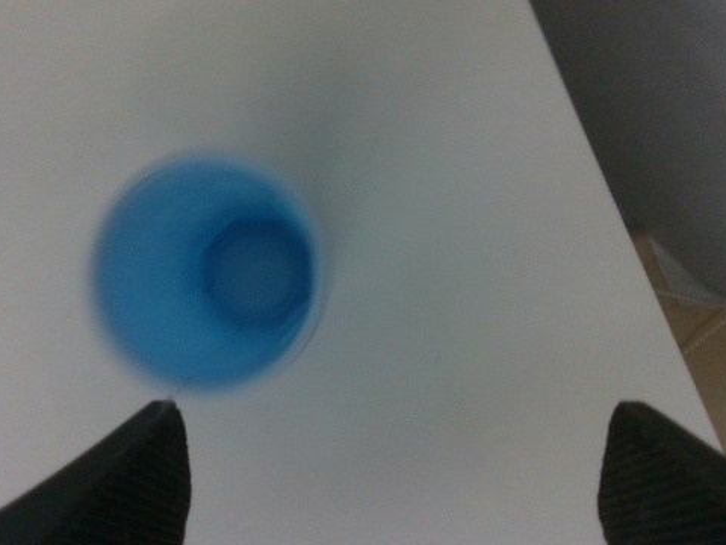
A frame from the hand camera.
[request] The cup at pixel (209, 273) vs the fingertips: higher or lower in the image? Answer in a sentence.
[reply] The cup at pixel (209, 273) is higher in the image.
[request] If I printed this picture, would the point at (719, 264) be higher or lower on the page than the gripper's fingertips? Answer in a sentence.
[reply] The point at (719, 264) is higher in the picture.
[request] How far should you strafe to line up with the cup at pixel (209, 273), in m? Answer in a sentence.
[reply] To line the gripper up with the cup at pixel (209, 273), it needs to move 0.064 m to the left.
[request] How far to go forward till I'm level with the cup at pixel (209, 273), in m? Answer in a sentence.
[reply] The forward distance from the fingertips along the gripper's axis to the cup at pixel (209, 273) is 0.149 m.
